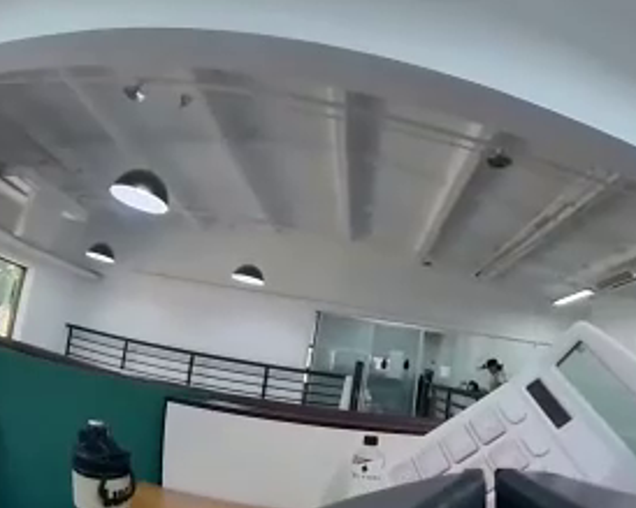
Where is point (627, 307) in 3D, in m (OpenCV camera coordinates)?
(4.231, 0.673, 3.548)

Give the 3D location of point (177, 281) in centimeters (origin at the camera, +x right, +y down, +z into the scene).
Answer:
(-229.6, 40.9, 611.9)

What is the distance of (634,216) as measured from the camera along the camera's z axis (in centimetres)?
293.7

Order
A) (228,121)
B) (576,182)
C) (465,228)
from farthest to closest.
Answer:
1. (465,228)
2. (228,121)
3. (576,182)

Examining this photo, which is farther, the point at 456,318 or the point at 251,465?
the point at 456,318

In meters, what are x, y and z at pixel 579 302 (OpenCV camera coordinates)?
(3.887, 0.687, 4.280)

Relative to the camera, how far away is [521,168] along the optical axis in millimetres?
3349

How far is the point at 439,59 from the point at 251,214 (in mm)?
5130

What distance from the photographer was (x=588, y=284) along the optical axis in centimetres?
392.8

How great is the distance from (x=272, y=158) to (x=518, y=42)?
3804 millimetres

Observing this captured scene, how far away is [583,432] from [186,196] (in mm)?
6442

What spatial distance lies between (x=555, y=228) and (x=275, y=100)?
3.633 meters

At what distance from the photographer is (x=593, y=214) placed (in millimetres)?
3276

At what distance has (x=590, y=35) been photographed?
1.232 m

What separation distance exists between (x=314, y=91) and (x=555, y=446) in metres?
3.547

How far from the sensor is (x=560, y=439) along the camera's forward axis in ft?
0.355

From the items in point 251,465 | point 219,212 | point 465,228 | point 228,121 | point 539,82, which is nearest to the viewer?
point 251,465

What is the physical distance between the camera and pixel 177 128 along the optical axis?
451.9 centimetres

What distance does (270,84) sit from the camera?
3.328 meters

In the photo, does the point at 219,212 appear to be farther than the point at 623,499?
Yes

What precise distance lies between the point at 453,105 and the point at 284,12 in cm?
73.4

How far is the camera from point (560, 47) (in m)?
1.199

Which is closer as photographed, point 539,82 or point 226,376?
point 539,82
